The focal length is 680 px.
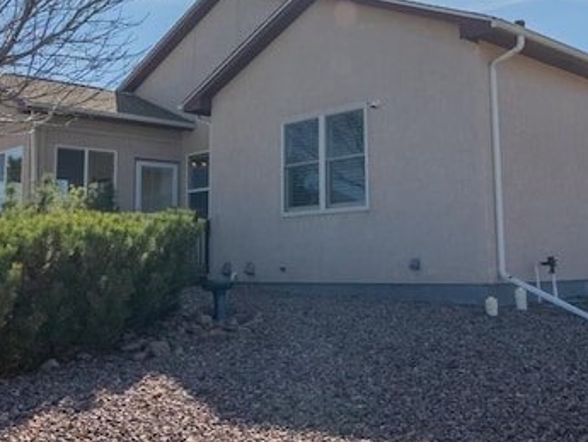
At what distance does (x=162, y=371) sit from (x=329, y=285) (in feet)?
14.5

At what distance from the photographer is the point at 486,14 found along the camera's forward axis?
791 cm

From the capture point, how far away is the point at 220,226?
1165cm

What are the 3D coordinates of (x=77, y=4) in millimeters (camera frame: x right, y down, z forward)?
(-2595, -2592, 7891)

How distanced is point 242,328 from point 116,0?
432 centimetres

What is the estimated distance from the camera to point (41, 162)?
12.9 metres

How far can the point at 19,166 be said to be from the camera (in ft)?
44.7

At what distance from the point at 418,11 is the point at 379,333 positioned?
4.32m

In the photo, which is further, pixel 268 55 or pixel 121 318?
pixel 268 55

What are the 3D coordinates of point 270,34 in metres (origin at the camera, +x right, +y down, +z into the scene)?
(-0.39, -3.00, 10.82)

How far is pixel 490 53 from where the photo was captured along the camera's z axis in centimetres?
851

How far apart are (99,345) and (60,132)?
8.01 m

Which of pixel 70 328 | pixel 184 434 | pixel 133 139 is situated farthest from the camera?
pixel 133 139

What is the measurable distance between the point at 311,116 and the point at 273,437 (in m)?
6.60

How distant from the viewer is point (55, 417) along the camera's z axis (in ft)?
15.1

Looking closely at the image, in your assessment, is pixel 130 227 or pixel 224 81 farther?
pixel 224 81

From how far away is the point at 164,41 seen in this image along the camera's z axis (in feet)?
52.8

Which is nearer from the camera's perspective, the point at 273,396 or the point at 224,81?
the point at 273,396

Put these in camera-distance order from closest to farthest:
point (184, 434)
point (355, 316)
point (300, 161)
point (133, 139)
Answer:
point (184, 434), point (355, 316), point (300, 161), point (133, 139)

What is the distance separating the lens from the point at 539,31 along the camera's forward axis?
27.9 feet

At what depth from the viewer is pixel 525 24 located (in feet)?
27.5

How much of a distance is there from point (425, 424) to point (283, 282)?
19.8 feet

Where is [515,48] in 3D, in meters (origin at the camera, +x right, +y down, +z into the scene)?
(2.64, -2.06, 8.22)
